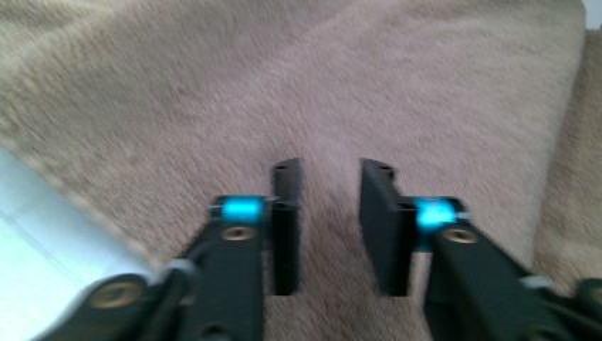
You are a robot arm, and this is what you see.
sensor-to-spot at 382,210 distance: 82 mm
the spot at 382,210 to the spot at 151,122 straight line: 103 mm
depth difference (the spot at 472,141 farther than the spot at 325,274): 64 mm
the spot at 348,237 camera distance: 108 mm
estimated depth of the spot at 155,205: 103 mm
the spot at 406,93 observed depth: 175 mm
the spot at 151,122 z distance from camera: 131 mm
